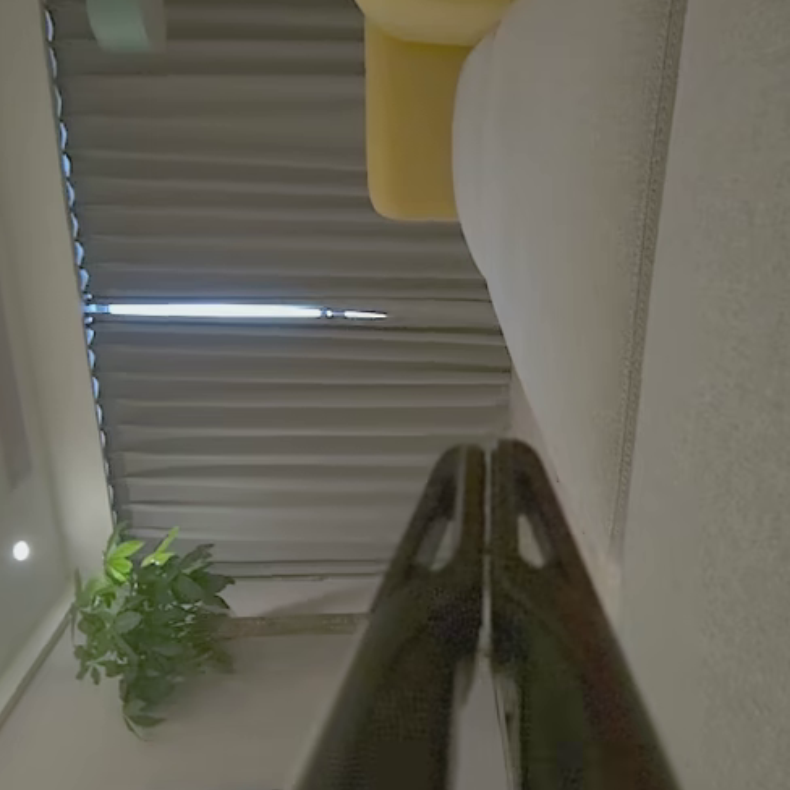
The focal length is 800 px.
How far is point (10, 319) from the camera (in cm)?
359.7
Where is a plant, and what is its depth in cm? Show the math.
Pixel: (151, 604)
Endpoints: (79, 668), (211, 569)
Size in pixels = sqrt((211 - 79)^2 + (668 - 569)^2) = 165 px
Actual size ≈ 70.2 cm
Depth = focal length * actual size / size in pixels = 800 * 70.2 / 165 = 340.4 cm
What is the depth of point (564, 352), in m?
0.708
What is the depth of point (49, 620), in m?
3.916
